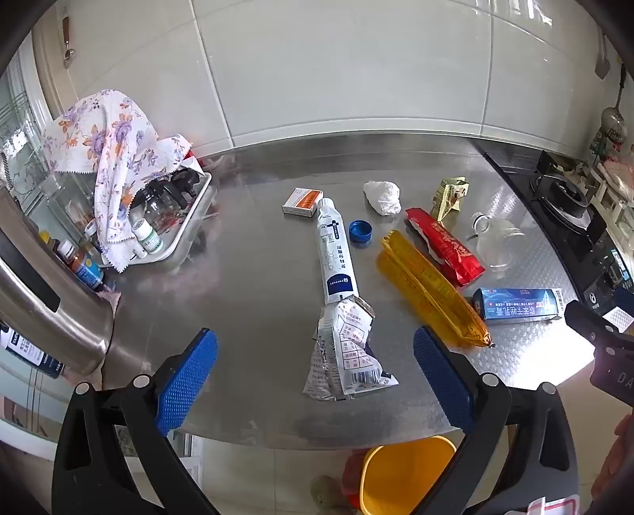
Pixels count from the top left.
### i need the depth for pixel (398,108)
From the lens, pixel (398,108) is about 416 millimeters away.

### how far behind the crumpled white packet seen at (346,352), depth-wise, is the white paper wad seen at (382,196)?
The depth gap between the crumpled white packet seen at (346,352) and the farther white paper wad seen at (382,196) is 156 millimeters.

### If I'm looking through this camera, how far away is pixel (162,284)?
The camera depth at pixel (162,284) is 332 millimeters.

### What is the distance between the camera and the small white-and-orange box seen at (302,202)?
In this image, the depth of the small white-and-orange box seen at (302,202) is roughly 375 millimeters.

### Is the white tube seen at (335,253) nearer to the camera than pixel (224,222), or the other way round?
Weighing pixel (224,222) against the white tube seen at (335,253) for camera distance, the nearer is the white tube seen at (335,253).

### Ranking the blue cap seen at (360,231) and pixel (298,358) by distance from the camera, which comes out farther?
Comparing the blue cap seen at (360,231) with pixel (298,358), the object at greater depth is the blue cap seen at (360,231).

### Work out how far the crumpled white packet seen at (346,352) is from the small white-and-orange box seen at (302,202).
Measured in 3D, the distance from the crumpled white packet seen at (346,352) to the small white-and-orange box seen at (302,202) is 256 millimeters.

